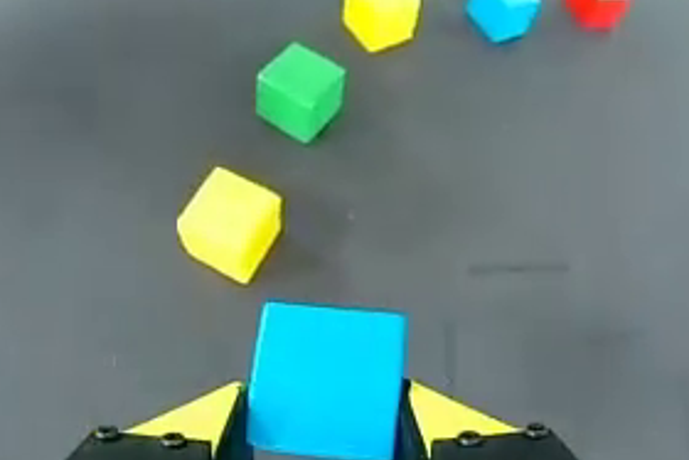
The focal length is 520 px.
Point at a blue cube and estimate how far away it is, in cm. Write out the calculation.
Pixel: (326, 375)
Edge pixels: (252, 374), (399, 390)
Apparent size = √((399 − 252)² + (390 − 374)²) = 148 px
Real size ≈ 3.0 cm
Distance = focal length × real size / apparent size = 520 × 3.0 / 148 = 10.5 cm
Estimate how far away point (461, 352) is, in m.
0.210
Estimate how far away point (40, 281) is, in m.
0.203
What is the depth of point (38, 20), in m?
0.276
